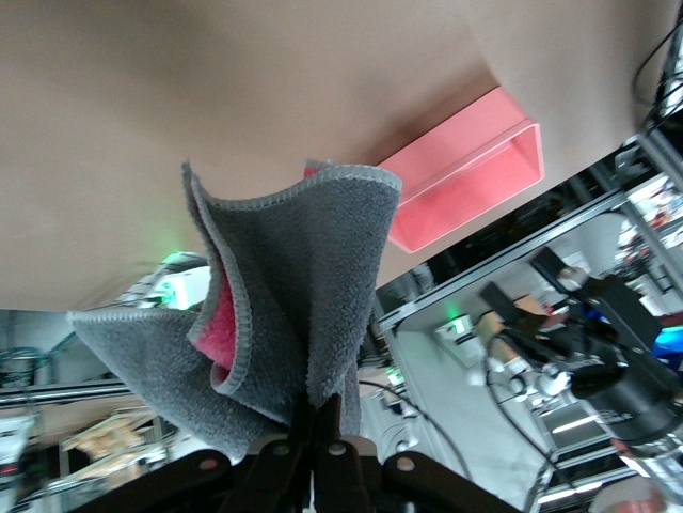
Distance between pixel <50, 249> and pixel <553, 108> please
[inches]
37.9 inches
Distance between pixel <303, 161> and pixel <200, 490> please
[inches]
25.1 inches
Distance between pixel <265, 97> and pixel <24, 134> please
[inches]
11.1 inches
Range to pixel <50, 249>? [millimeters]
648 millimeters
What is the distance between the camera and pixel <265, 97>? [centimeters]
54.9 centimeters
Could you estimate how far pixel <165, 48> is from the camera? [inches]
17.3 inches
